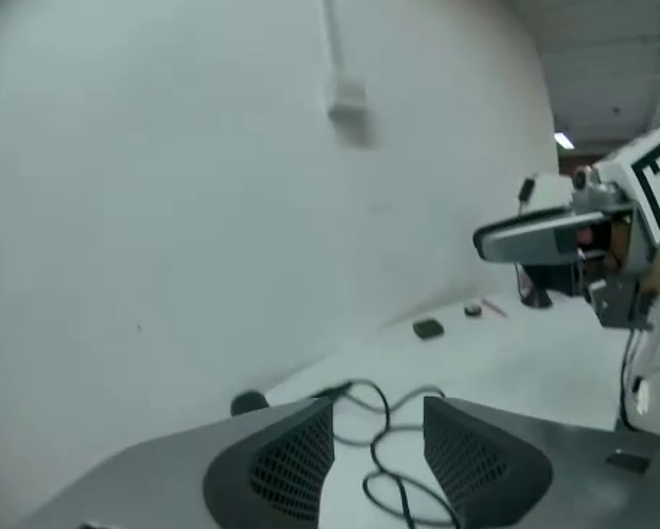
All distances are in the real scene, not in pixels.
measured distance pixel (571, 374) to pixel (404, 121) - 70.7 centimeters
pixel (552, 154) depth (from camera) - 104.1 centimeters
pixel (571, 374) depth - 20.4 centimeters
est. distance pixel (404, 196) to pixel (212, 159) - 44.6 centimeters
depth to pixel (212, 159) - 38.4 centimeters
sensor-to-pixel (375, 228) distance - 53.0 centimeters
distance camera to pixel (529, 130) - 84.4 centimeters
